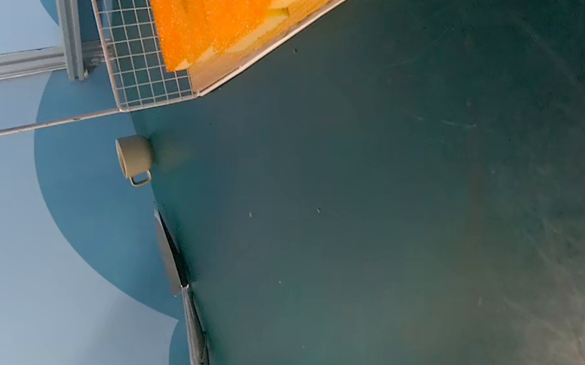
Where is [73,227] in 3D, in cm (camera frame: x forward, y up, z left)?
(83.4, -8.2, 43.9)

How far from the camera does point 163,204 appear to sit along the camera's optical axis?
741 mm

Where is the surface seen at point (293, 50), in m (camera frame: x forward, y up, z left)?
(0.260, 0.074, 0.000)

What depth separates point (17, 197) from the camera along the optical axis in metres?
0.806

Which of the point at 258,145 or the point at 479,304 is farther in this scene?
the point at 258,145

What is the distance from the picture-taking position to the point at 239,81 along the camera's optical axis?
338 mm

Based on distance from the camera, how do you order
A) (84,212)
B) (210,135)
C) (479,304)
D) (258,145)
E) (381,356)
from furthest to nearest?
(84,212) → (210,135) → (258,145) → (381,356) → (479,304)

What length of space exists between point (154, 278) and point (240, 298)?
0.465m

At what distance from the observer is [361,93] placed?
0.216 m

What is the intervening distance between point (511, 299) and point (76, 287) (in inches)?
32.80

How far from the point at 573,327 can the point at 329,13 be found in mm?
160

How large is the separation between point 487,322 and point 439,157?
2.57 inches

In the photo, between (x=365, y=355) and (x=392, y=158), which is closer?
(x=392, y=158)

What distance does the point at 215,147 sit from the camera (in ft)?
1.402

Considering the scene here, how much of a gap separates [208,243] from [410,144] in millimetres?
390

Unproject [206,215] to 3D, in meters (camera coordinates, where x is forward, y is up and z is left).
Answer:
(0.518, -0.036, 0.105)

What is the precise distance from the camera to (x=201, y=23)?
0.959 feet

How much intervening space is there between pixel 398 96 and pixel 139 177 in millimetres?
702

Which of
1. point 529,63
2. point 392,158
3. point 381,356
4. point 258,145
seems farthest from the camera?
point 258,145

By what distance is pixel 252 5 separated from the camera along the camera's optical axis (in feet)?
0.733

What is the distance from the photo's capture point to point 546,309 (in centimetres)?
16.0

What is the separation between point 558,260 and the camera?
5.97 inches

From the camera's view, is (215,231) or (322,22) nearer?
(322,22)
